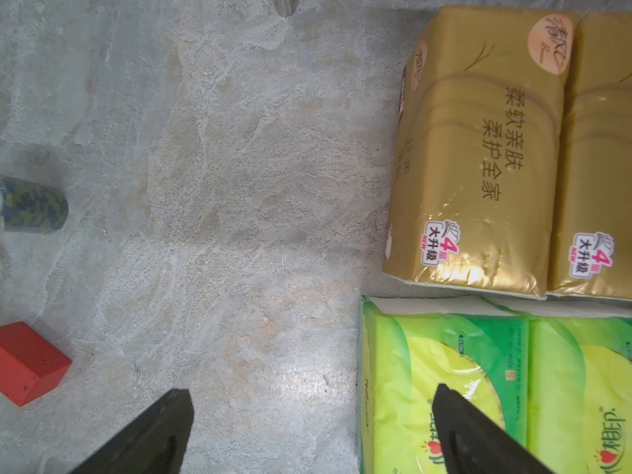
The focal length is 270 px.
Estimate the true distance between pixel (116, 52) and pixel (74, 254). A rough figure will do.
0.16 m.

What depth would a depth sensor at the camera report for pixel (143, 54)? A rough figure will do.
0.23 m.

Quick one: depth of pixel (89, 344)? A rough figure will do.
0.23 m.

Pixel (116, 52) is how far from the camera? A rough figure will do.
0.23 m.

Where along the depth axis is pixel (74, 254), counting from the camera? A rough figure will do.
0.23 m.

